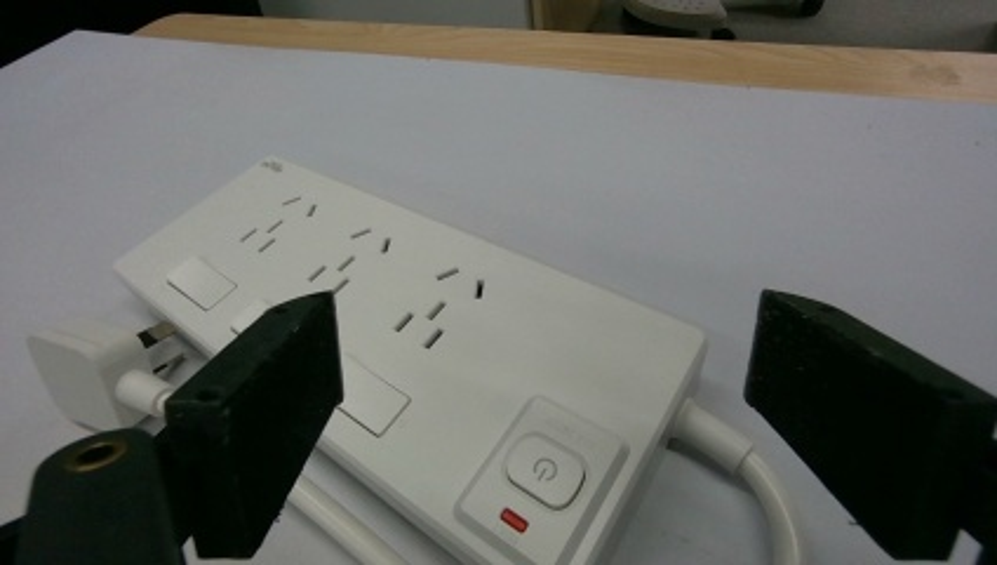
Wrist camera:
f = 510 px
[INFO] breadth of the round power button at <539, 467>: 1.3cm.
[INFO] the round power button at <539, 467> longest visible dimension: 1.9cm.
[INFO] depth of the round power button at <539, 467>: 12.5cm.
